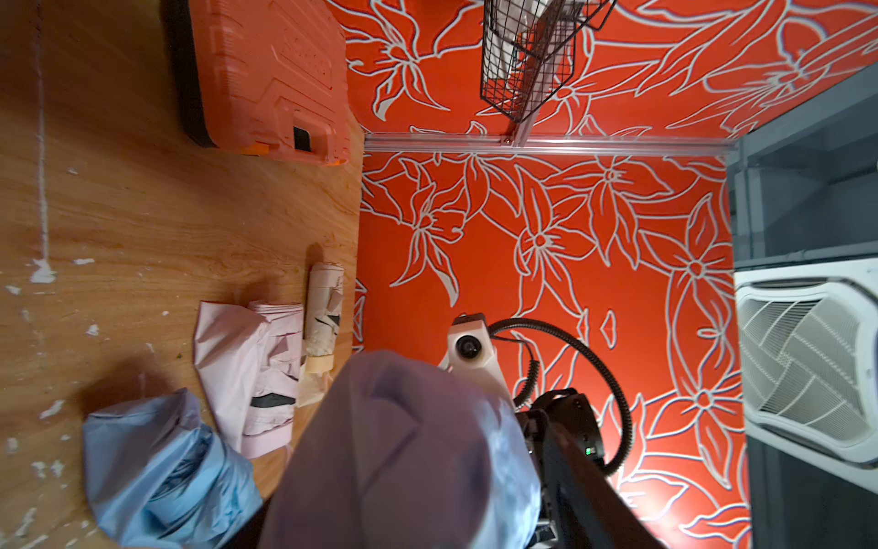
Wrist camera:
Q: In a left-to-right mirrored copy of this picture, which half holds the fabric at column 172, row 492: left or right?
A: Right.
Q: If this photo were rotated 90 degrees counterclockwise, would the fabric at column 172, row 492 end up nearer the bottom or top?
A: Bottom.
